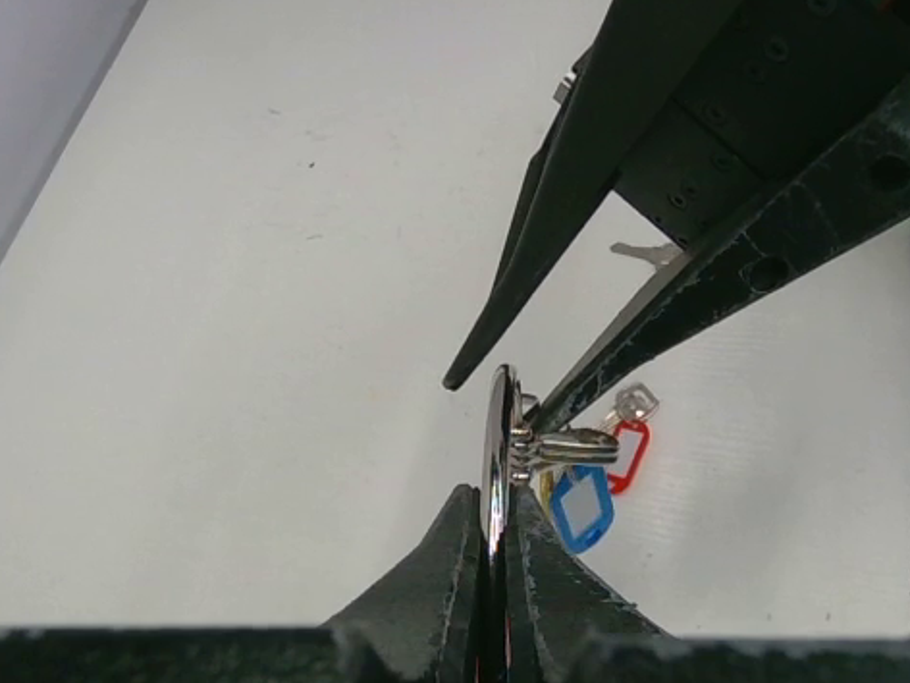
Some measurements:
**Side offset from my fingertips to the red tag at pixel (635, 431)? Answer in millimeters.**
I'd say 77 mm to the right.

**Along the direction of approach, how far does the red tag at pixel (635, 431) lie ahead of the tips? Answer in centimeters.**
19.7 cm more.

